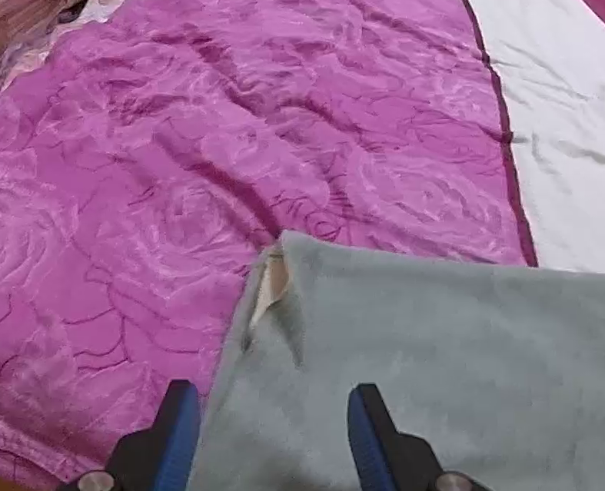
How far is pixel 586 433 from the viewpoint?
17.9 centimetres

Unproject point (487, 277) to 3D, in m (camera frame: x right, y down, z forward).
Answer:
(0.095, 0.015, 0.228)

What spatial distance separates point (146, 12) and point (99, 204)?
0.943 ft

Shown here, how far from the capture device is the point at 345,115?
1.034 feet

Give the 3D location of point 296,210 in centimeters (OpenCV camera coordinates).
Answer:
(-0.3, -1.9, 24.9)

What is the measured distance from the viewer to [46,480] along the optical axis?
0.172 meters

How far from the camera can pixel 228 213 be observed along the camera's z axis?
0.818 ft

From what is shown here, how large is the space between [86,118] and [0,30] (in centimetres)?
18.9

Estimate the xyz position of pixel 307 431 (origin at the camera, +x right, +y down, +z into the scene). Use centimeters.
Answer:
(0.3, 6.8, 16.3)

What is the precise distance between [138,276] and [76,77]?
0.199 metres

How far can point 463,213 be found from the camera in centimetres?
27.1

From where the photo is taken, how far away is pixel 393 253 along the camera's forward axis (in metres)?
0.240

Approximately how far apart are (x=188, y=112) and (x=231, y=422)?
22.6 centimetres

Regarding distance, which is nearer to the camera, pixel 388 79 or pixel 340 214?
pixel 340 214

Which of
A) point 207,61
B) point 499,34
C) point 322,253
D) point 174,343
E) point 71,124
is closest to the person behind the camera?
point 174,343

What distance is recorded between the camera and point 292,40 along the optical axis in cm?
41.1

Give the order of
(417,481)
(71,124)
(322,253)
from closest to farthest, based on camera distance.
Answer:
(417,481) → (322,253) → (71,124)

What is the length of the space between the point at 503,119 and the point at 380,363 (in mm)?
271

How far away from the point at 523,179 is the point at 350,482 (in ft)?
0.788

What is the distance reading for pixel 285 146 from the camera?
292 mm

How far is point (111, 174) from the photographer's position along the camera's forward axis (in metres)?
0.269

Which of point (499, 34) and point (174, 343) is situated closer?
point (174, 343)

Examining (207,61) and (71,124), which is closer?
(71,124)
